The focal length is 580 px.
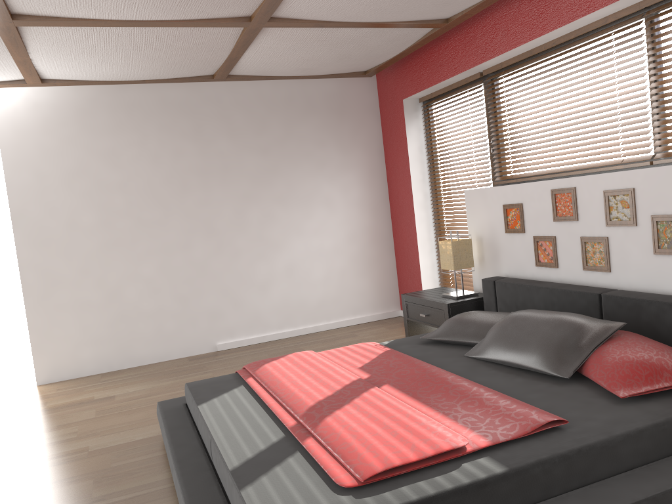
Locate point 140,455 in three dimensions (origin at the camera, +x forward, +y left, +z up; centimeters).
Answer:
(307, 103, -107)

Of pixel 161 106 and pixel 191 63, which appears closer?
pixel 191 63

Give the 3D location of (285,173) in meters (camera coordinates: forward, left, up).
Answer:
(5.52, 0.48, 0.74)

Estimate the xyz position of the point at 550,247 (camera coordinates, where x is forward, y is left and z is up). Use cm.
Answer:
(368, -136, 3)

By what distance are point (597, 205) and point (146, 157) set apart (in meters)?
3.64

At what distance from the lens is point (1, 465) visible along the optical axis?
10.3 feet

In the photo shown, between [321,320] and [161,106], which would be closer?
[161,106]

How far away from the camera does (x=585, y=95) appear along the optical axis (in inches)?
145

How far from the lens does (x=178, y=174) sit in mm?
5168

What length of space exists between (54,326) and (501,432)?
4.06m

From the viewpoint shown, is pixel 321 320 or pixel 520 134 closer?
pixel 520 134

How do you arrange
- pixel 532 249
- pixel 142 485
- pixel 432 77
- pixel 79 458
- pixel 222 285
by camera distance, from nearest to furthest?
pixel 142 485
pixel 79 458
pixel 532 249
pixel 432 77
pixel 222 285

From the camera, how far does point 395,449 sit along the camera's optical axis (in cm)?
194

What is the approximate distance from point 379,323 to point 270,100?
2.38 m

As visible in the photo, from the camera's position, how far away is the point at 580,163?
3.81 meters

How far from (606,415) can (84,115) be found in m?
4.49

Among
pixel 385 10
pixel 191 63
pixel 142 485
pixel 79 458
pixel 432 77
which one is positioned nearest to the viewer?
pixel 142 485

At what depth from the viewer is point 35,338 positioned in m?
4.80

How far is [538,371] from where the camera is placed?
2645 mm

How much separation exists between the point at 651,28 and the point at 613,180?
0.86 metres

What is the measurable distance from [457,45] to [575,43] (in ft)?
3.48

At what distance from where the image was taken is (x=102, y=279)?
4.97m

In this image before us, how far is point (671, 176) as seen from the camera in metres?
2.83
